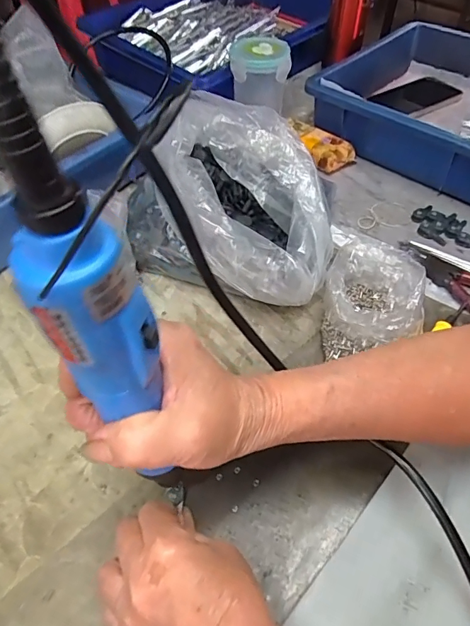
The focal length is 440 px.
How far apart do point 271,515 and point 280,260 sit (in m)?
0.203

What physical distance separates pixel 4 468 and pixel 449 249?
465 millimetres

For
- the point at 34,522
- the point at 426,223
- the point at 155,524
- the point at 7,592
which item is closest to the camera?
the point at 155,524

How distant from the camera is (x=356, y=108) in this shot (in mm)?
520

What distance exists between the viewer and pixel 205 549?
0.790ft

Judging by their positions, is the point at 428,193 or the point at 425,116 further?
the point at 425,116

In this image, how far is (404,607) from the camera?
0.264 meters

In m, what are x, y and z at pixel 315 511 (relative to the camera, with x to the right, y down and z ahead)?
(0.057, 0.140, 0.308)

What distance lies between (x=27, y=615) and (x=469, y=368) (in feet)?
1.006

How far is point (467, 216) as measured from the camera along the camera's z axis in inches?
20.03

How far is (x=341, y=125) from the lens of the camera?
0.558m

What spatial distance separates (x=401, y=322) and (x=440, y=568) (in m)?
0.173

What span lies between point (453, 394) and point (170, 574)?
0.596ft

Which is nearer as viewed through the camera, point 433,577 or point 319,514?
point 433,577

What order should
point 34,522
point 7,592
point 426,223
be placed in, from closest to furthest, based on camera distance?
point 7,592 → point 34,522 → point 426,223

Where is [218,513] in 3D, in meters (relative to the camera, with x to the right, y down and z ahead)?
(-0.012, 0.141, 0.306)

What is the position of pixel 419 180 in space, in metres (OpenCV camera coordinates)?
(0.226, -0.163, 0.535)

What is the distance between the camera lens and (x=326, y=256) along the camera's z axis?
0.412 meters

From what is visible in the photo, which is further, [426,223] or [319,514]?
[426,223]

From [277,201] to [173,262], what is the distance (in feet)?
0.432

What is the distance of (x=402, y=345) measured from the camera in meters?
0.271

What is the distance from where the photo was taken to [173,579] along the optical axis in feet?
0.740

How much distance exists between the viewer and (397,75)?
2.323 feet
